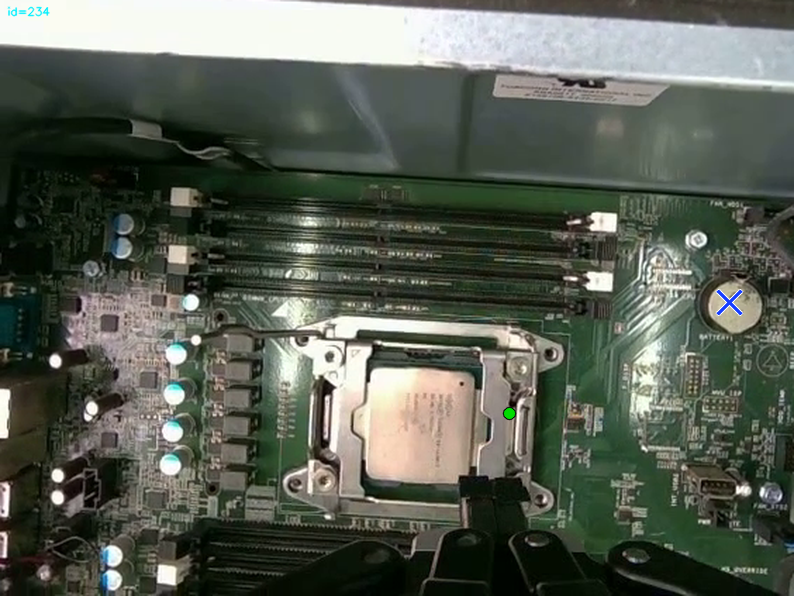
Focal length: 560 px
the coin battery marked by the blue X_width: 0.023 metres.
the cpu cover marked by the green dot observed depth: 0.204 metres.
